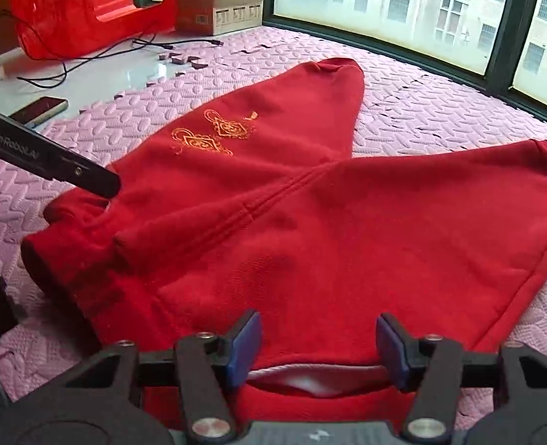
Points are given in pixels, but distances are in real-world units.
Determine the distance from the point at [249, 239] to the point at [485, 376].

15.2 centimetres

Determine the distance from the point at [377, 205] to the point at [50, 121].

42.4 centimetres

Determine the distance from the point at [267, 236] to the point at [184, 350].

12.7 centimetres

